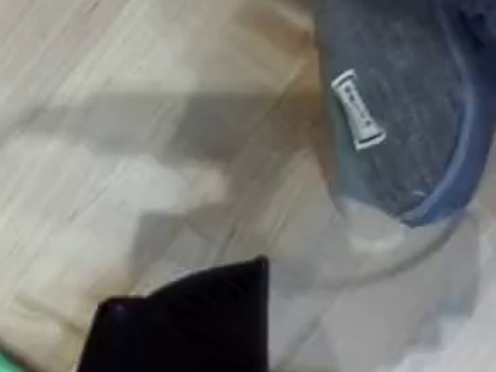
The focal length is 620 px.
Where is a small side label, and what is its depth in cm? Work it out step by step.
Pixel: (369, 134)
Endpoints: (338, 75), (372, 144)
Apparent size = √((372 − 338)² + (144 − 75)²) = 77 px
Actual size ≈ 3.9 cm
Distance = focal length × actual size ÷ apparent size = 620 × 3.9 ÷ 77 = 31.4 cm
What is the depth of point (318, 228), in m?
0.341
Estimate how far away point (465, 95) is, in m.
0.257
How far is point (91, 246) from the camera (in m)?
0.325
